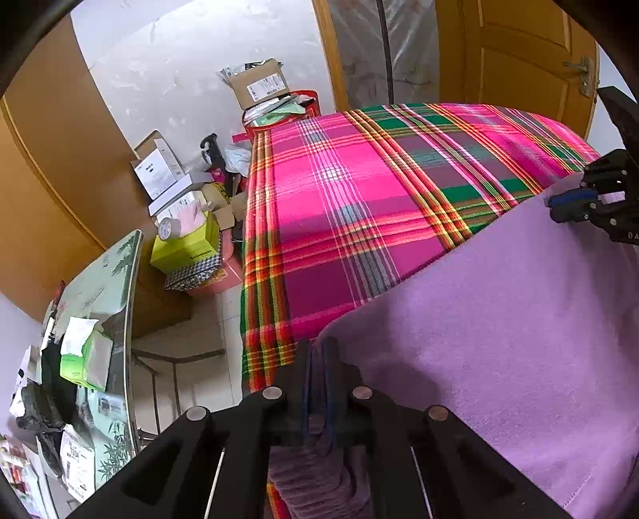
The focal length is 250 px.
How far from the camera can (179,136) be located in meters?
0.822

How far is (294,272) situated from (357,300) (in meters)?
0.047

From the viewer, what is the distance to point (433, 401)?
10.3 cm

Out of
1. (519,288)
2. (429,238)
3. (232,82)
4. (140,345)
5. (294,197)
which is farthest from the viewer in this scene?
(140,345)

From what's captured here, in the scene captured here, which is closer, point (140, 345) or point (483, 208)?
point (483, 208)

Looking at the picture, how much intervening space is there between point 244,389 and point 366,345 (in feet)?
0.248

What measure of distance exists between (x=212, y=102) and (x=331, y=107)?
1.738 feet

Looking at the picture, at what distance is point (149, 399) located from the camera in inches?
32.16

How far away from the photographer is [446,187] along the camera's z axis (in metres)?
0.185

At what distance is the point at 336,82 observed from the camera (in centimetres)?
81.7

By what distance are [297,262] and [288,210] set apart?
0.189 feet

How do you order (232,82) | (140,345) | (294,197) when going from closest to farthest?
1. (294,197)
2. (232,82)
3. (140,345)

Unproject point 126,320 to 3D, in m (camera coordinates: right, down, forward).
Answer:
(-0.338, 0.073, 0.334)

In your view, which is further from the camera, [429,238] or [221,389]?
[221,389]

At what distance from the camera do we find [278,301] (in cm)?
15.7

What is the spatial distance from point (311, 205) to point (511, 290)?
0.547 ft

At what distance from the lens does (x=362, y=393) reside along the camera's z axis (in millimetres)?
77

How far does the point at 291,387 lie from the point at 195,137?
45.17 inches

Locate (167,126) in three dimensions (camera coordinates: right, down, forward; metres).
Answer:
(-0.652, -0.668, 0.764)

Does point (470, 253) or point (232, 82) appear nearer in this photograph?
point (470, 253)

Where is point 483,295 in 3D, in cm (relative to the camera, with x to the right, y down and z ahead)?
(10.1, 1.0, 12.4)

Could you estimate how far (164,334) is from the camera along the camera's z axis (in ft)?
3.247

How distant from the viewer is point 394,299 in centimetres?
13.4
